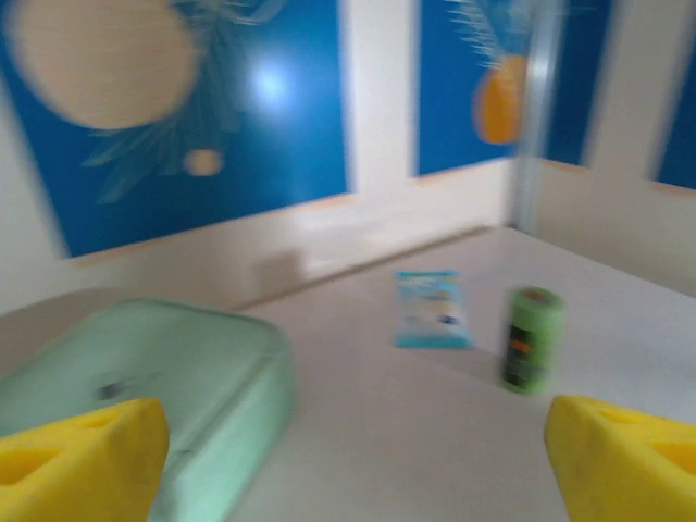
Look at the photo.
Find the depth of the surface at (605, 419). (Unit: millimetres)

78

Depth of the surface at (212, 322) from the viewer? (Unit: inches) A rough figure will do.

18

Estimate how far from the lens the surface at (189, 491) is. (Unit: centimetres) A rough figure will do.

30

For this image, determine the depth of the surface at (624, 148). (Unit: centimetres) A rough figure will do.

71

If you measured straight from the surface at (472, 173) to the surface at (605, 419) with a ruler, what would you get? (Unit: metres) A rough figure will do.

0.80

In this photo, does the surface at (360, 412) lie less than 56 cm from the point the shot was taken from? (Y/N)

Y

